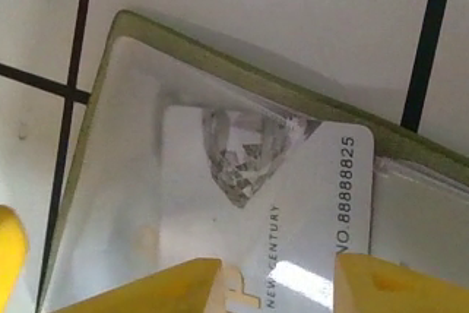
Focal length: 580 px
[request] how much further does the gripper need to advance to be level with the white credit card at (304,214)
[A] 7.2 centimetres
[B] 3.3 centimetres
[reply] [B]
